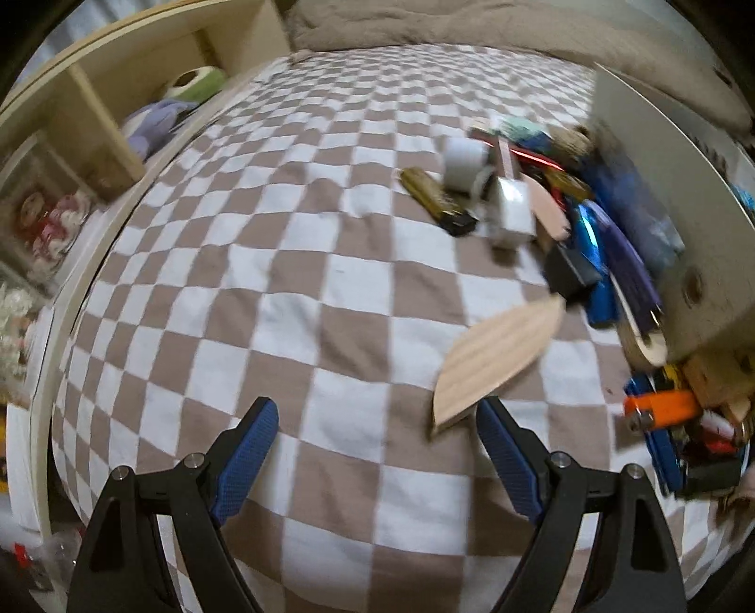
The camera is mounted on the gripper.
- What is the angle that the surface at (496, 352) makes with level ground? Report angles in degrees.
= 9
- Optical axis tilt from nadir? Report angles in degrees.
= 32
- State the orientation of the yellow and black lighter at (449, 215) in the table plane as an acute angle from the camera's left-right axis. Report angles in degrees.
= 64
